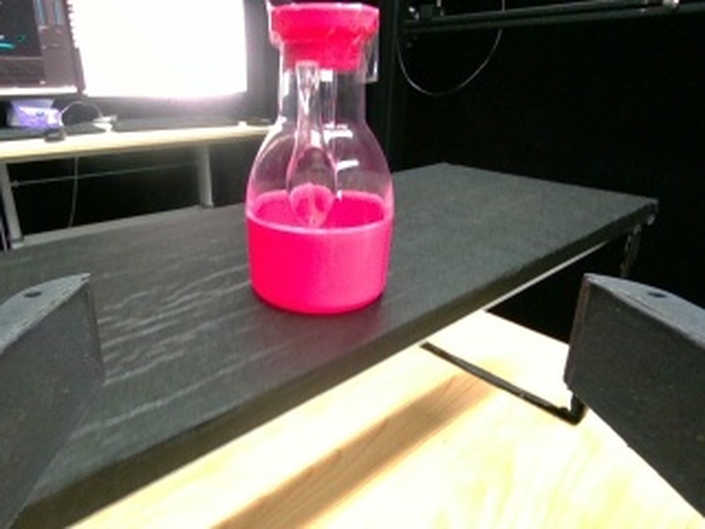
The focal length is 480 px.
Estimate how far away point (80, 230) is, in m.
1.832
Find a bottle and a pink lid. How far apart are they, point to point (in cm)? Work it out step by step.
Bottle: at (318, 195), depth: about 19.1 cm
Pink lid: at (320, 31), depth: about 17.1 cm
Offset in the image plane: about 5.6 cm
Depth offset = 19.1 - 17.1 = 2.0 cm
Total distance = sqrt(offset in the image plane^2 + depth offset^2) = sqrt(5.6^2 + 2.0^2) = 5.9 cm
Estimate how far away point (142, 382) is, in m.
0.162
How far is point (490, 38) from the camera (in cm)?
128.2
